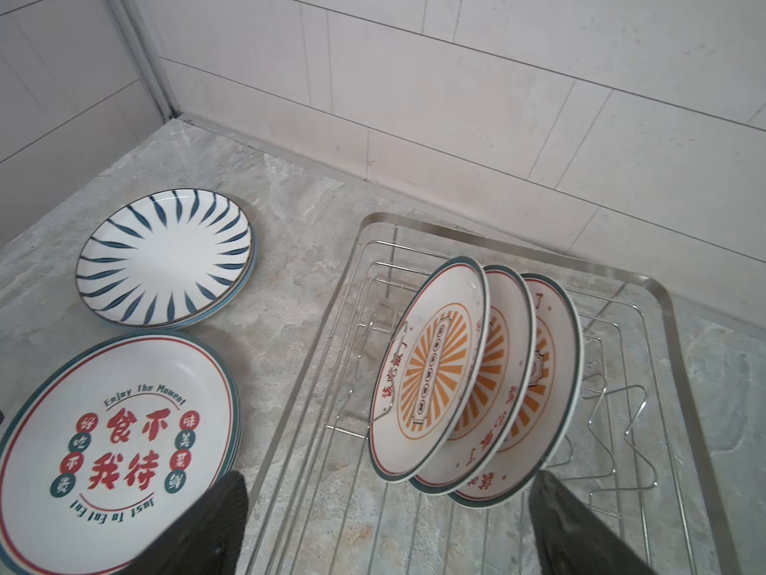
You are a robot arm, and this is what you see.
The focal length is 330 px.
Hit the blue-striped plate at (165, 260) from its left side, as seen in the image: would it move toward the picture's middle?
yes
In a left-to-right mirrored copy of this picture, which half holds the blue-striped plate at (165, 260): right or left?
right
